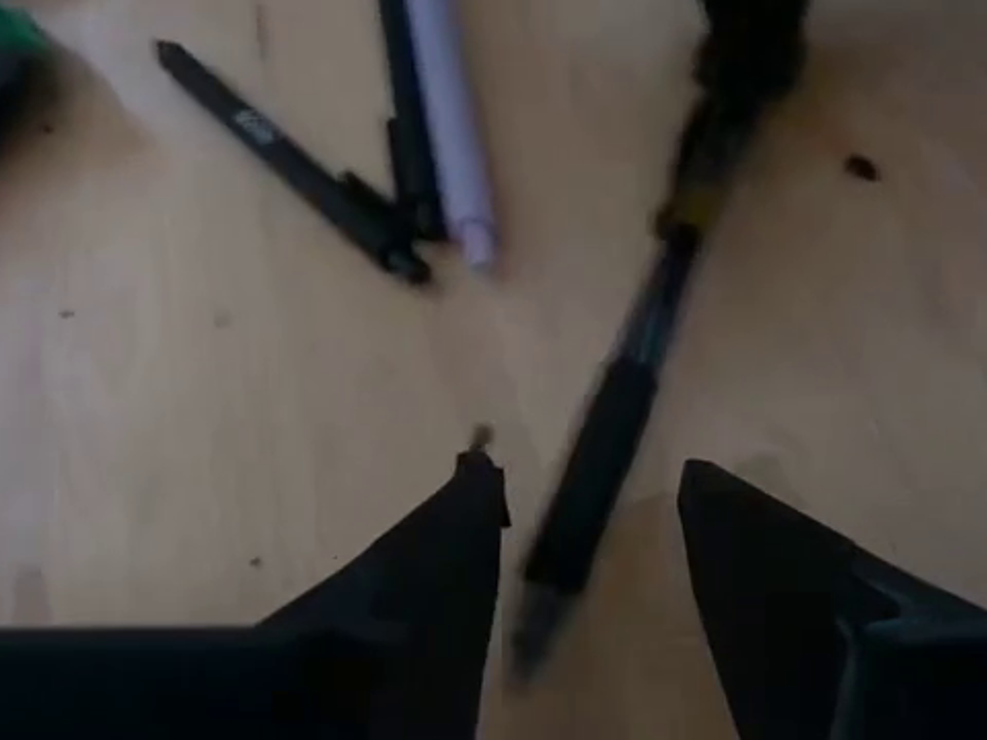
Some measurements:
Tell me whether the black stick near (x=278, y=159) is left or right of the end effector. Answer: Left, as far as I can tell.
How much should the hand move in the plane perpendicular to the gripper's axis to point right at the white marker near (x=449, y=126)? Answer: Shift it 1.3 inches to the left and 2.3 inches up.
How far vertically does the black stick near (x=278, y=159) sit from the gripper's forward line, in the gripper's own frame? Answer: Roughly 1.9 inches up.
What forward advance puts the fingertips level with the black stick near (x=278, y=159)? Answer: About 3.5 inches, forward only.
